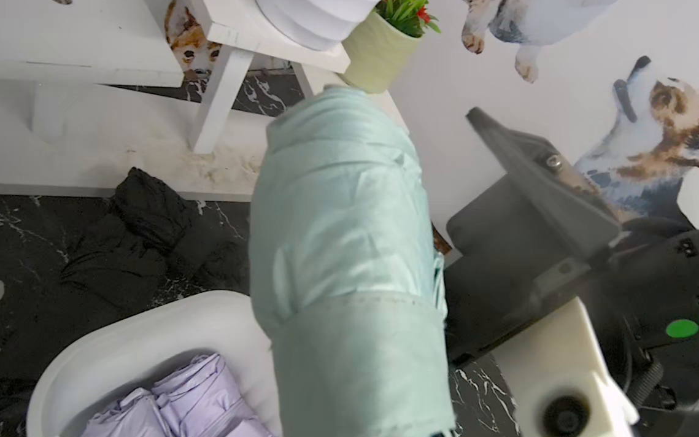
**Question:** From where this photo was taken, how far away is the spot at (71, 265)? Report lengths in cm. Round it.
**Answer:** 36 cm

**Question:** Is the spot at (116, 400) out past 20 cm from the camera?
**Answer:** Yes

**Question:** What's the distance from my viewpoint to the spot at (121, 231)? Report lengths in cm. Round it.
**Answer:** 39 cm

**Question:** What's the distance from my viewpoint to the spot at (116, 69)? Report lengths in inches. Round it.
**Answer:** 14 in

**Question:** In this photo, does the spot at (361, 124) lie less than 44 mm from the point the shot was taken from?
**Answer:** No

